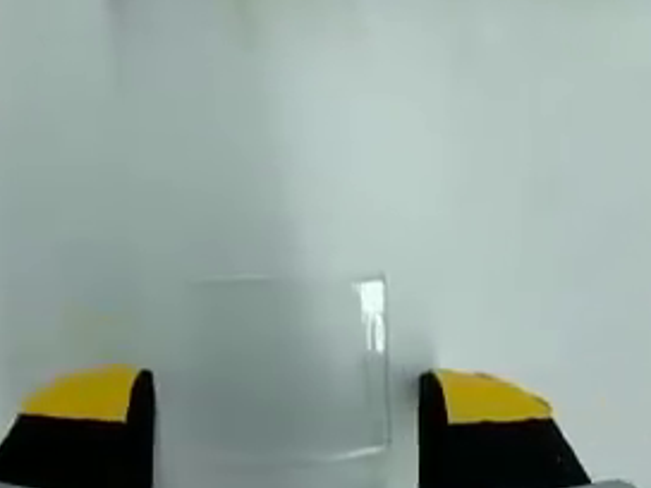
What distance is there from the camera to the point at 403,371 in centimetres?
13.0

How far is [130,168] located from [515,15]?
0.128m

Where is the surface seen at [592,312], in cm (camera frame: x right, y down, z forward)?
(7.9, 2.3, 13.6)

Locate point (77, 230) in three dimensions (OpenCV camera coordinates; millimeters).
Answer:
(-67, -2, 126)

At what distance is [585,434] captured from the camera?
133mm

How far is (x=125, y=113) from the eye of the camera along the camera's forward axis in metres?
0.130

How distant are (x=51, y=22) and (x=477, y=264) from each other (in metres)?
0.147

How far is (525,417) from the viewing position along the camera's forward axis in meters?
0.083

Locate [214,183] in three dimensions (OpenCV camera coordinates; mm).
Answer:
(-29, -16, 131)

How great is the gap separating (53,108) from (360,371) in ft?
0.371

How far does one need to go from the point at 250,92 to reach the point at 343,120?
27 millimetres

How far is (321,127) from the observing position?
5.30 inches

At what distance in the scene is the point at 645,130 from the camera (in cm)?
14.4

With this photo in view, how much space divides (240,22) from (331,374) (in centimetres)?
10.2

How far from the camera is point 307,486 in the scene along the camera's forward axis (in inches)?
4.94

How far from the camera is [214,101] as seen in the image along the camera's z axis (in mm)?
133

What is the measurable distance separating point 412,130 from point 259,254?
5.4 cm

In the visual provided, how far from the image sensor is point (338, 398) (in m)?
0.128
